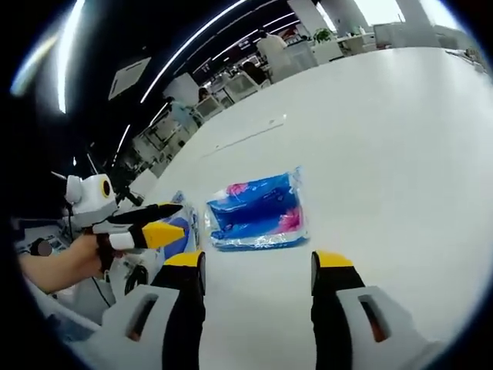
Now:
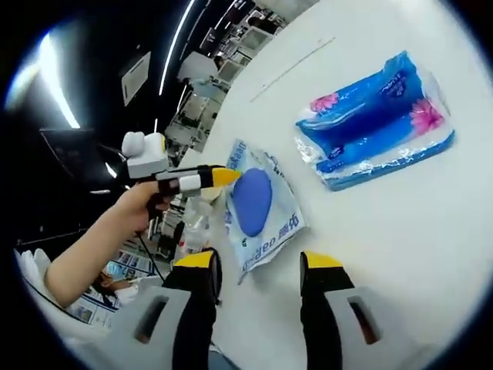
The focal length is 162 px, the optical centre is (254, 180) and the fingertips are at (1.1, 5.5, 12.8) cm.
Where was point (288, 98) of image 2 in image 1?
[224, 170]
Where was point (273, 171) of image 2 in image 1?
[190, 225]
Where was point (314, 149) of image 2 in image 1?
[213, 222]
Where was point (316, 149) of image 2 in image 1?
[215, 222]
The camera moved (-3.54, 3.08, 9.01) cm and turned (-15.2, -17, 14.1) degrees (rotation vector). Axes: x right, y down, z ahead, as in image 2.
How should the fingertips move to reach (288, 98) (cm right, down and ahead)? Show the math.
Match in image 1: (224, 170)
Lens distortion: too large to triangulate
Depth by eye ≈ 25.3 cm
Right of the camera ≈ 5.8 cm
Down from the camera ≈ -14.2 cm
Offset = (right, down, depth) − fingertips = (5.8, -14.2, 25.3) − (1.1, 5.5, 12.8) = (4.7, -19.7, 12.5) cm
Between the fingers? no
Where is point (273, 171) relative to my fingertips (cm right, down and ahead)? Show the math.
Match in image 1: (190, 225)
Lens distortion: too large to triangulate
Depth by eye ≈ 19.1 cm
Right of the camera ≈ 2.1 cm
Down from the camera ≈ -1.0 cm
Offset = (right, down, depth) − fingertips = (2.1, -1.0, 19.1) − (1.1, 5.5, 12.8) = (1.0, -6.5, 6.3) cm
Between the fingers? no
